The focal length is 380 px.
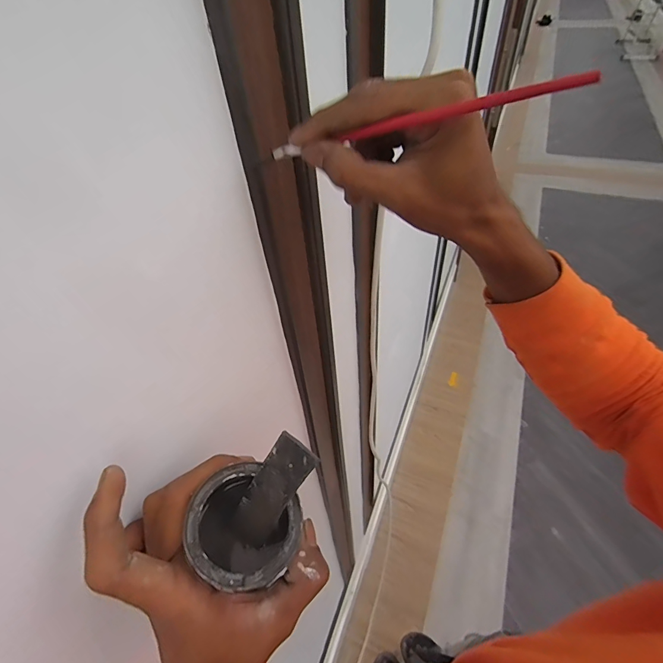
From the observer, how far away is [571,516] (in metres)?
2.113

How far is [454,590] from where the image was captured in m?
1.894

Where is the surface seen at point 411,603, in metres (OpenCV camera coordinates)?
(0.393, 1.331, 1.845)

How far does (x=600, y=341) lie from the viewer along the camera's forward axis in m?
0.303

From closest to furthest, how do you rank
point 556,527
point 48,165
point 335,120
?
point 335,120 < point 48,165 < point 556,527

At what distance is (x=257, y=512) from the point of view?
23.5 centimetres

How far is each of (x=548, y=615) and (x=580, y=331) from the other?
2.191m

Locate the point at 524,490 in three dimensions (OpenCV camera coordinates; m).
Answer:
(1.118, 0.919, 2.183)

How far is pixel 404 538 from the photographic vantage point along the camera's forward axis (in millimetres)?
2022

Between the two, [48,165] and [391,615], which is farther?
[391,615]

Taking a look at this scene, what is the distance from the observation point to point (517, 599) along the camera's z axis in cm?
184.2

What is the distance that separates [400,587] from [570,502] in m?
1.096

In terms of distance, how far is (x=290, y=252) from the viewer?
384mm

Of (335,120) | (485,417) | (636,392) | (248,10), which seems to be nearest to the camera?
(335,120)

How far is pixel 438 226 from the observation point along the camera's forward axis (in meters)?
0.252

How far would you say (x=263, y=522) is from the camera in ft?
0.768

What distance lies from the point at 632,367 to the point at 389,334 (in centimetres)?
159.6

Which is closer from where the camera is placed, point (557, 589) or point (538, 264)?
point (538, 264)

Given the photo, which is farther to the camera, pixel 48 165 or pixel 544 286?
pixel 48 165

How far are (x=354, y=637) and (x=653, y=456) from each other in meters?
1.891

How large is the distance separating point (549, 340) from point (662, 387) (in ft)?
0.350

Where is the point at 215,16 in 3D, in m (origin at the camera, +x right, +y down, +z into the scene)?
(-0.063, -0.171, 0.205)

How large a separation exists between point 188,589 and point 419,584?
2.115 m
